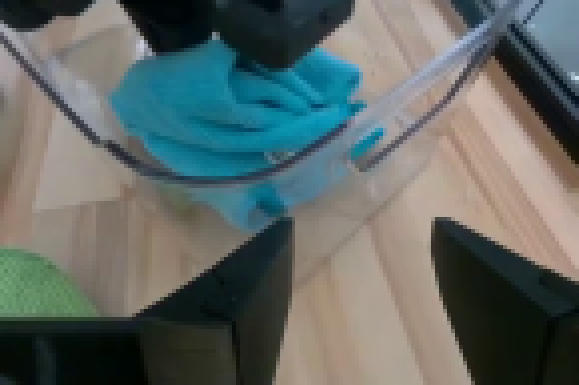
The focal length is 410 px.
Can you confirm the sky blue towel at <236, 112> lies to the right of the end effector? No.
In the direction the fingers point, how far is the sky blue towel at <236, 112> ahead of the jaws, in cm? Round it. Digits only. 5
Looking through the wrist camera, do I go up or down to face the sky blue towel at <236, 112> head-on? up
